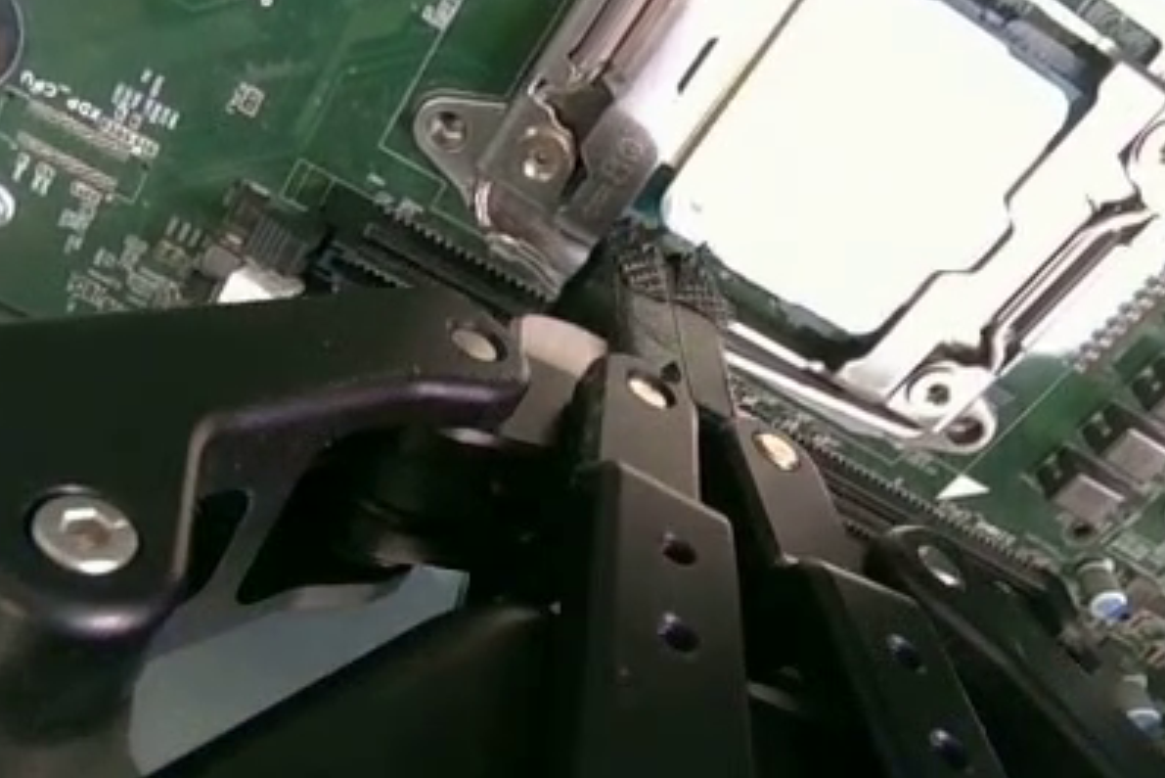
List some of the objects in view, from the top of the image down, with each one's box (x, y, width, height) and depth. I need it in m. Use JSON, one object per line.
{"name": "silver screw", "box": [29, 493, 112, 82], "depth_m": 0.070}
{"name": "cylindrical capacitor", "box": [1074, 558, 56, 67], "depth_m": 0.194}

